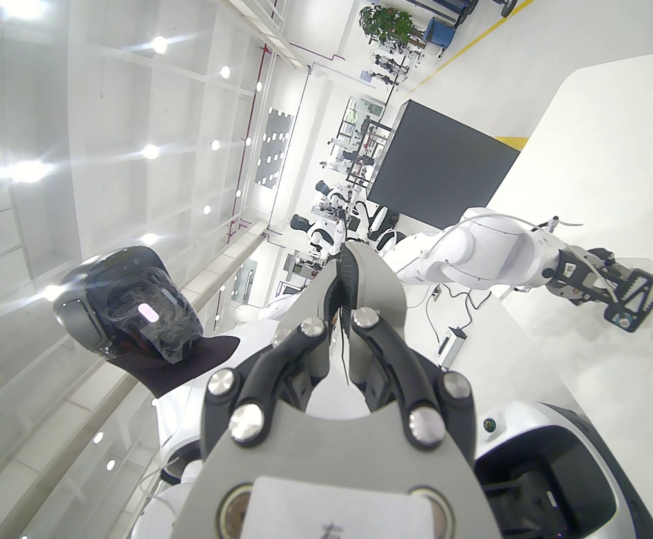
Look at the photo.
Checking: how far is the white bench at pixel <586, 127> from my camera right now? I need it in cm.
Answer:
Approximately 53.0 cm
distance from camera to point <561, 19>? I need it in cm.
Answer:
Approximately 175.9 cm
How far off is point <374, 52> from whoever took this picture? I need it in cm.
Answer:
Approximately 515.8 cm
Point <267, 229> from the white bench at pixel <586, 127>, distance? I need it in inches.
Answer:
Approximately 284.7 in
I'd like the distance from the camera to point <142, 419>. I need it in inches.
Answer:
Approximately 159.8 in
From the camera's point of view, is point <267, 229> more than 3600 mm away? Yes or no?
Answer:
Yes
